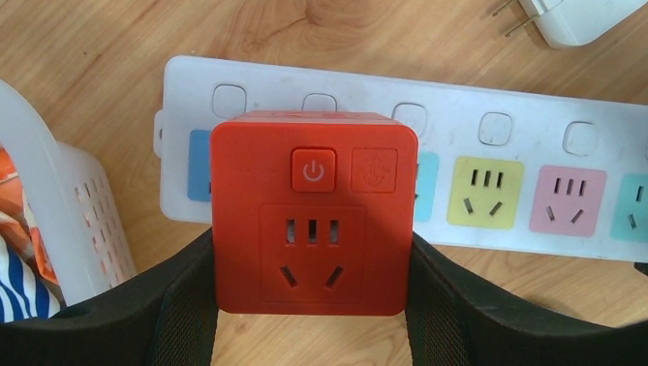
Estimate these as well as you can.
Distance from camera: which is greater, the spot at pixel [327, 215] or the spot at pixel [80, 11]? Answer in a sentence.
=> The more distant is the spot at pixel [80, 11].
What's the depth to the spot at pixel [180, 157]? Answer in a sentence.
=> It's about 194 millimeters away.
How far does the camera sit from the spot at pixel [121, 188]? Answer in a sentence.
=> The depth is 227 millimeters.
